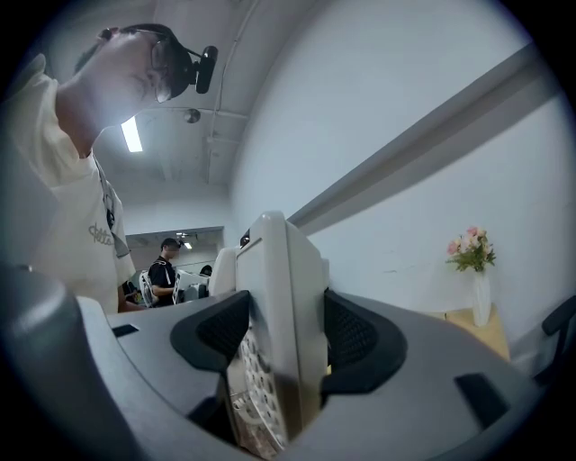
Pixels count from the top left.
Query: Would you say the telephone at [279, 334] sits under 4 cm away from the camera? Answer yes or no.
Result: No.
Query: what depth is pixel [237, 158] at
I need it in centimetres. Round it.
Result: Maybe 230 cm.
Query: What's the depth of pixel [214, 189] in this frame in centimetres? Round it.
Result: Maybe 313 cm.
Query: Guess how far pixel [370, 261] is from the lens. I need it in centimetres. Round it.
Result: 67 cm.
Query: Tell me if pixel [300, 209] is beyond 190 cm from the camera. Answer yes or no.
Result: No.
